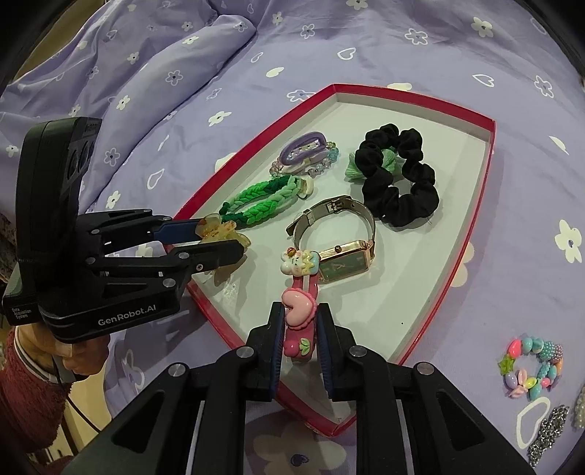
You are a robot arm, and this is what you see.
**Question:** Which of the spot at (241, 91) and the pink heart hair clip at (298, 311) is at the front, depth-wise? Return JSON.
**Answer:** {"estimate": "pink heart hair clip at (298, 311)"}

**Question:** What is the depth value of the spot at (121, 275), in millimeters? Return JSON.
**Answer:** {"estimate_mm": 95}

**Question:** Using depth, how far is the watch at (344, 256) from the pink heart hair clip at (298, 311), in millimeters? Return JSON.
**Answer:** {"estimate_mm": 39}

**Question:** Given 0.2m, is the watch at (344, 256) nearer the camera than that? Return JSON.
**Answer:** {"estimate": true}

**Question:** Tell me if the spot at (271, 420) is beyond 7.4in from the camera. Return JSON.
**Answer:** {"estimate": false}

